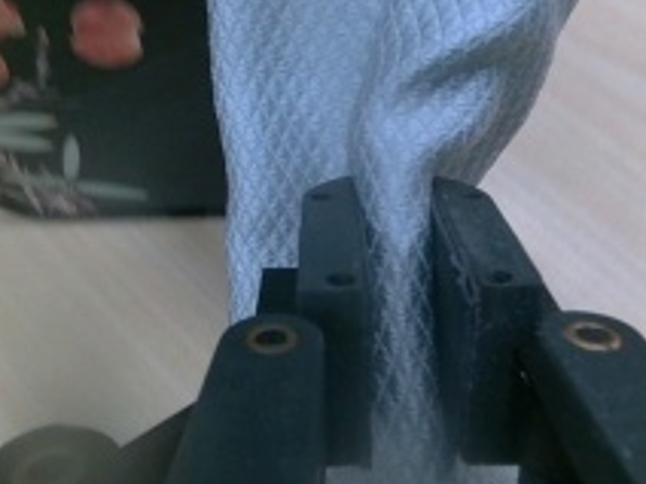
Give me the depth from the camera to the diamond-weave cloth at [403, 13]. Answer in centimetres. 9.5 cm.
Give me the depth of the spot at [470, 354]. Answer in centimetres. 7.6 cm.
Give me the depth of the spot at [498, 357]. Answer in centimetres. 7.5 cm.
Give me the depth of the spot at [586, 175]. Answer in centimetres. 21.6 cm.
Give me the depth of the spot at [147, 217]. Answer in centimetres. 21.3 cm.
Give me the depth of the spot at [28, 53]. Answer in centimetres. 14.8 cm.
